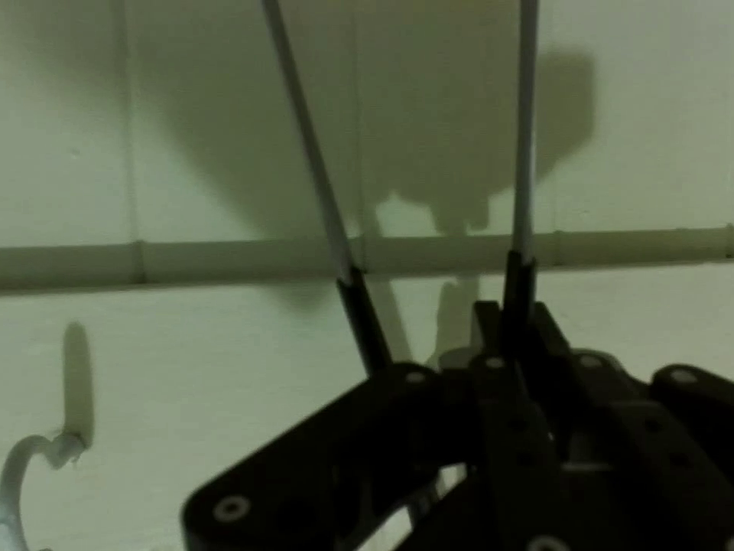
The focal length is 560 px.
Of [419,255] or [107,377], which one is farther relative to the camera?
[419,255]

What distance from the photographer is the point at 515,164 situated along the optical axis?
0.208m

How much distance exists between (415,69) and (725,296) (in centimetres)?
15.8

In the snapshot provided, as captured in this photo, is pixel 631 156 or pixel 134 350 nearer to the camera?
pixel 134 350

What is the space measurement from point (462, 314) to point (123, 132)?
5.50 inches

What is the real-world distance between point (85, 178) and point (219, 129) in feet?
0.165

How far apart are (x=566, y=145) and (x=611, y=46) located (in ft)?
0.147

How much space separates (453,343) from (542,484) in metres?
0.129

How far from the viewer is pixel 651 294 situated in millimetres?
220

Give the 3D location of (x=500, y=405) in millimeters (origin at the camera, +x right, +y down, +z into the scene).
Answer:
(25, 24, 101)

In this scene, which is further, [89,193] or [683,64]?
[683,64]

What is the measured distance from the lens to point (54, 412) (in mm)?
195

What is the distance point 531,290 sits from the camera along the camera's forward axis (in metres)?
0.161

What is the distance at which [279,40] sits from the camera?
212 mm

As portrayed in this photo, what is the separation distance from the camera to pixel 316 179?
8.59 inches

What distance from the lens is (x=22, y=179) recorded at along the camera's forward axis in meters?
0.207

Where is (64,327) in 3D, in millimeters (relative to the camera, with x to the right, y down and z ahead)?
(-100, 17, 193)

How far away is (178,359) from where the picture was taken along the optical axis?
0.199 meters

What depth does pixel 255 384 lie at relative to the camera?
0.202m

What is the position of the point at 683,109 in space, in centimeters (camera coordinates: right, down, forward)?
(13.7, -7.2, 23.4)
